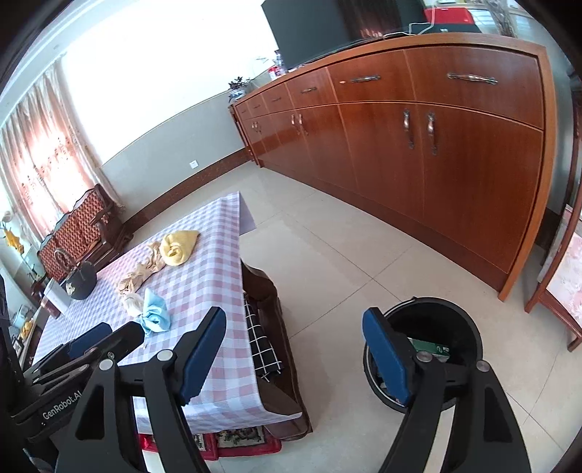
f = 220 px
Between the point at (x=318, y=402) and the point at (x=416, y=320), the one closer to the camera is the point at (x=416, y=320).
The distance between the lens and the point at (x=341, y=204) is 1.22 m.
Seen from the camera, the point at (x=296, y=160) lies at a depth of 1.44 m.
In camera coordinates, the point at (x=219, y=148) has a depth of 2.46 m.
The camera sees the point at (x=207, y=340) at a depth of 0.09 m.
